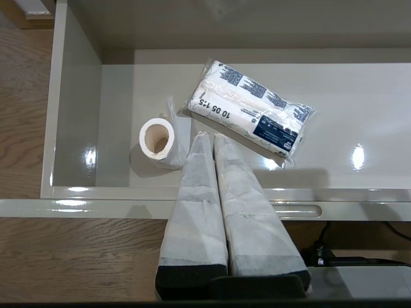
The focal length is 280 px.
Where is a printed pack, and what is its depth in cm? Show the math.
Position in the image: (250, 112)
Endpoints: (198, 84), (302, 135)
Span in the image = √((302 - 198)² + (135 - 84)²) = 116 px
Real span ≈ 19.5 cm
Depth = focal length × real span / span in the image = 280 × 19.5 / 116 = 47.1 cm
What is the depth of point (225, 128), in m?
0.496
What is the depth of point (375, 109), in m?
0.508
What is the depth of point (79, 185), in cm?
43.0
